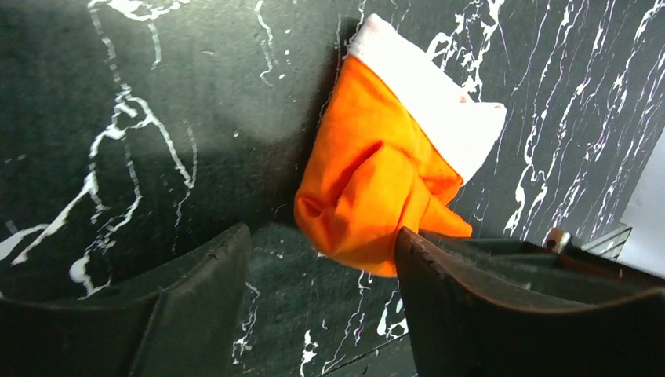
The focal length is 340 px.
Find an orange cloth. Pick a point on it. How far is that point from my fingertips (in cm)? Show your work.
Where the fingertips would meet: pixel (320, 232), depth ≈ 14.9 cm
Orange cloth: pixel (379, 186), depth ≈ 13.6 cm
Forward = object depth - fingertip depth = 13.6 - 14.9 = -1.3 cm
Right of the fingertips ≈ 2.4 cm
Down from the fingertips ≈ -2.0 cm
Straight-line distance = sqrt(forward^2 + right^2 + down^2) = sqrt((-1.3)^2 + 2.4^2 + (-2.0)^2) = 3.4 cm
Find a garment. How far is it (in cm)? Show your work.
Location: (407, 137)
Edge pixels: (364, 269), (434, 65)
Span in pixels = sqrt((434 - 364)^2 + (269 - 65)^2) = 216 px
Physical span ≈ 9.6 cm
Depth = focal length * physical span / span in pixels = 340 * 9.6 / 216 = 15.1 cm
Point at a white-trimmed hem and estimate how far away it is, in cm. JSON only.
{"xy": [460, 125], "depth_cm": 16.5}
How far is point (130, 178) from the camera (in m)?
0.12
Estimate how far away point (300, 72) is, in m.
0.14
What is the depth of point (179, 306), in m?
0.08
